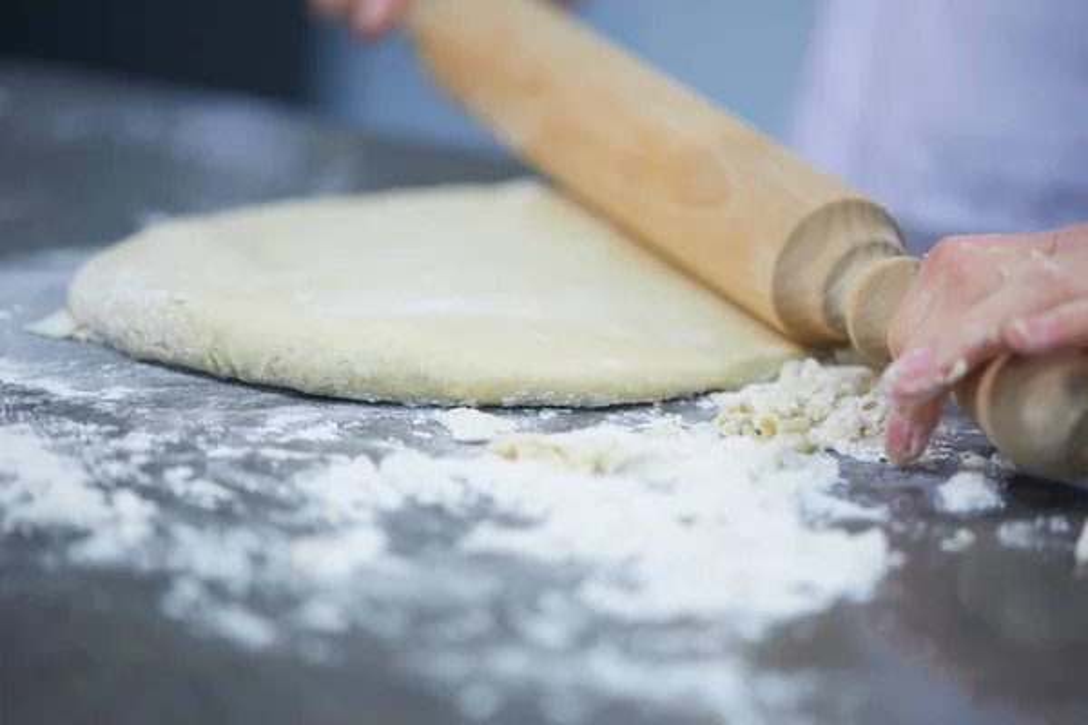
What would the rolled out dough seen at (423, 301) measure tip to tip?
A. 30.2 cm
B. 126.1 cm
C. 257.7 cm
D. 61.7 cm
A

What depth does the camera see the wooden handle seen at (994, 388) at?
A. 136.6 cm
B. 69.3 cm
B

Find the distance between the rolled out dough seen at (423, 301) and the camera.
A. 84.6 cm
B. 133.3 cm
A

